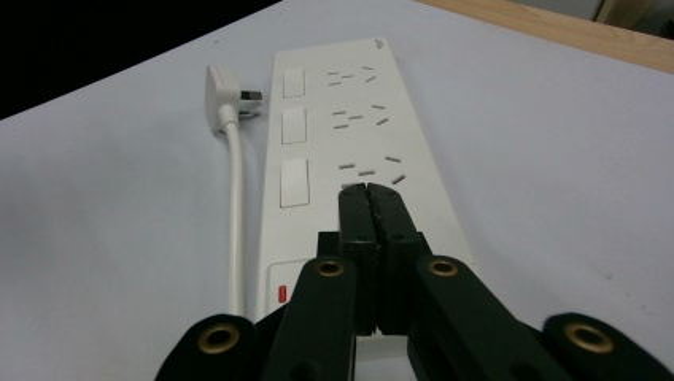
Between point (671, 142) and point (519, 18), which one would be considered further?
point (519, 18)

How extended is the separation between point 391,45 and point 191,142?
0.18 m

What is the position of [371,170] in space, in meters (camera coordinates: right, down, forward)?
(0.017, -0.010, 0.168)

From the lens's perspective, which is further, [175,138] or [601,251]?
[175,138]

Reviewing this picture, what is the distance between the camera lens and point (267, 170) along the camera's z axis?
176 mm

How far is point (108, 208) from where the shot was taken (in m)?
0.20

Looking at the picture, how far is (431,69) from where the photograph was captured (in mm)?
264

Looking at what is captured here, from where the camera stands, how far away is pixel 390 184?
0.16 metres

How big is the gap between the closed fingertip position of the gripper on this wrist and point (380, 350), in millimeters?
45

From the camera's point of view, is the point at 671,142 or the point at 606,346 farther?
the point at 671,142

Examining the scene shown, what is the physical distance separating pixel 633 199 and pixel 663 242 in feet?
0.08

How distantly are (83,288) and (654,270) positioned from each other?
26.3 centimetres

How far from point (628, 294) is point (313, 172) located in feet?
0.47

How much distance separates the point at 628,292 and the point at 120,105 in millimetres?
346

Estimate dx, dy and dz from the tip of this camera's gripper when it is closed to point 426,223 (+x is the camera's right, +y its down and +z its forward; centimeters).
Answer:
(2.9, 0.5, 3.2)

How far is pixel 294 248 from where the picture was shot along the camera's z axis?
0.472 feet

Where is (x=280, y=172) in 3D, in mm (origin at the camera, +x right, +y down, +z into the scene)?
(-28, -10, 174)

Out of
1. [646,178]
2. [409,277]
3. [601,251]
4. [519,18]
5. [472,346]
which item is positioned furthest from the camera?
[519,18]

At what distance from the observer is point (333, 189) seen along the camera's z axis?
6.39 inches

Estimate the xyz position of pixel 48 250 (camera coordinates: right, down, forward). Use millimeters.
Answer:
(-159, 33, 190)

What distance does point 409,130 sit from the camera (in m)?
0.18

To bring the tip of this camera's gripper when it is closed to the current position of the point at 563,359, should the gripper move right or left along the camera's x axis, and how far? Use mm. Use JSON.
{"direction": "right", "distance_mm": 26}

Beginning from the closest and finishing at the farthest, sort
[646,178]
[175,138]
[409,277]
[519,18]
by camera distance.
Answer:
[409,277] → [646,178] → [175,138] → [519,18]

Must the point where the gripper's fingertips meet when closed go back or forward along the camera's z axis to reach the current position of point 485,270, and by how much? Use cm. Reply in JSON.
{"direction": "forward", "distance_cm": 4.2}

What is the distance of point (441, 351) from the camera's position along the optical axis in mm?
63

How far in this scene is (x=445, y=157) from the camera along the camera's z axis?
202 mm

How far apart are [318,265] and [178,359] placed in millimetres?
30
